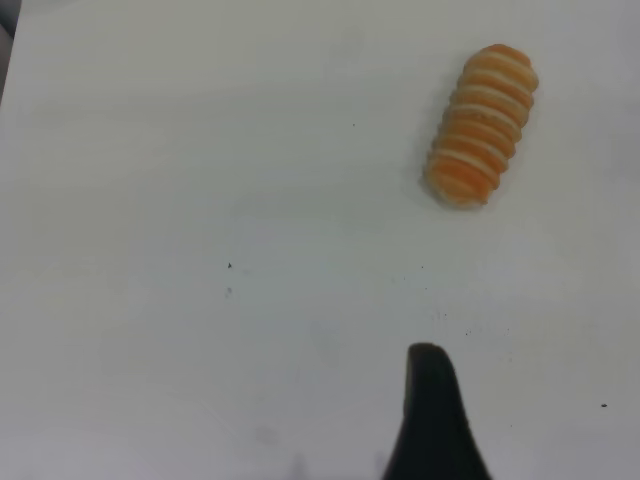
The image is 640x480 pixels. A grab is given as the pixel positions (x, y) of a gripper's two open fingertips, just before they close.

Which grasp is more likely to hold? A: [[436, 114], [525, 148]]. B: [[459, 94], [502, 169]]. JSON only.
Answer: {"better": "A", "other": "too_narrow"}

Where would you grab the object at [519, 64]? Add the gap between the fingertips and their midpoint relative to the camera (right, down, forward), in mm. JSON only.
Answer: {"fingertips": [[431, 114], [531, 147]], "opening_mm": 87, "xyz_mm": [128, -98, 515]}

